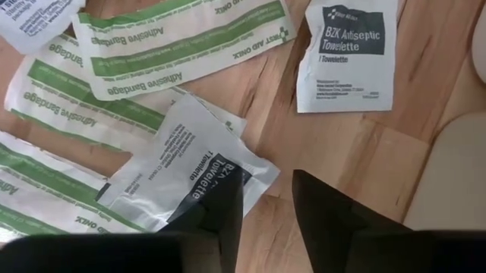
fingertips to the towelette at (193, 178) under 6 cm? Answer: yes
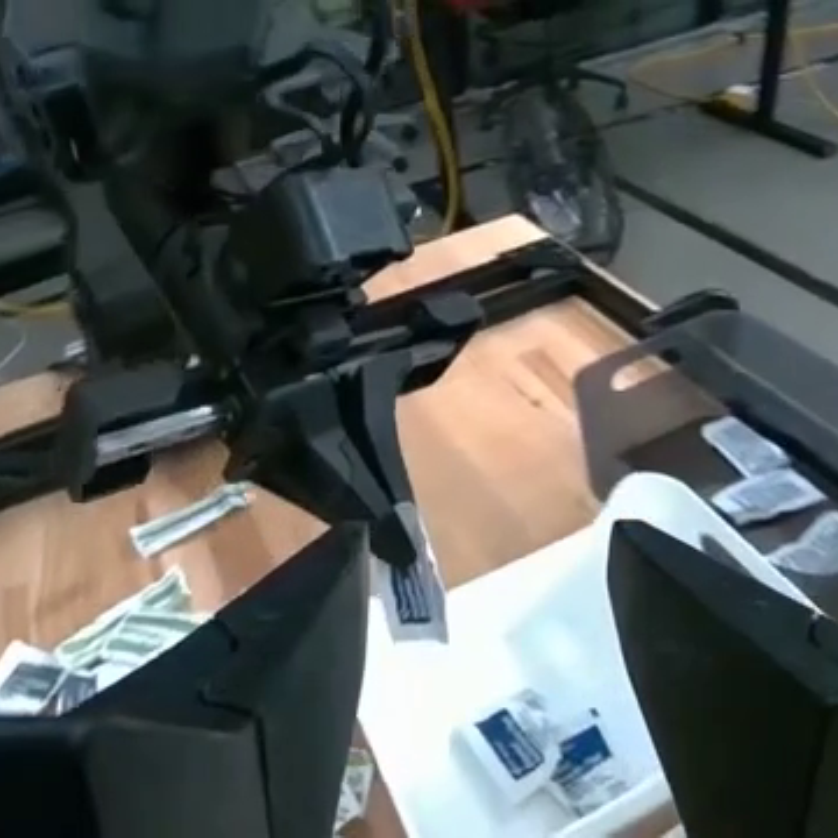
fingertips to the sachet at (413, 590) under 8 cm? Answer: no
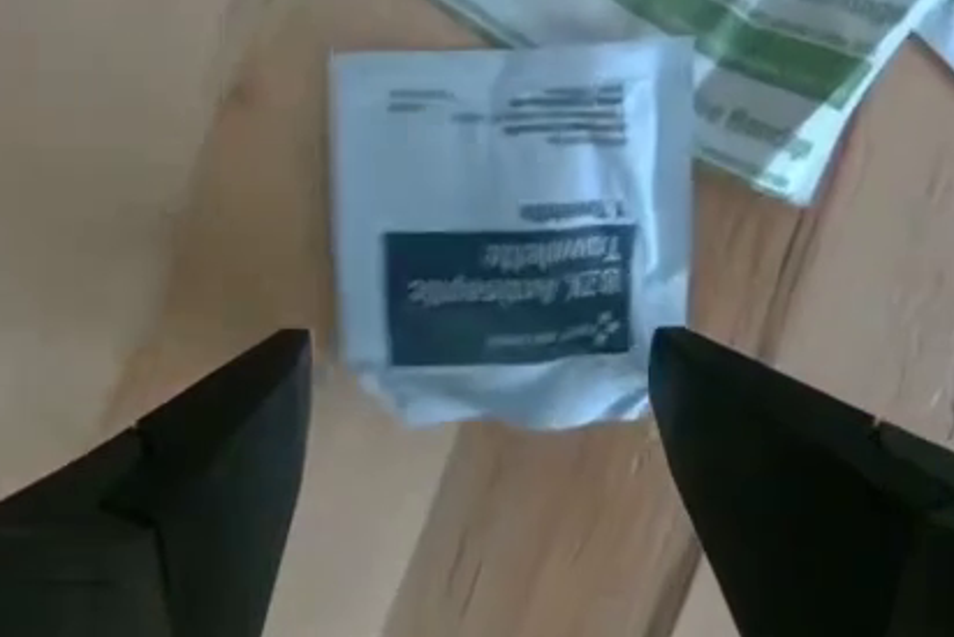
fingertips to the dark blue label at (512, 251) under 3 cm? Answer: yes
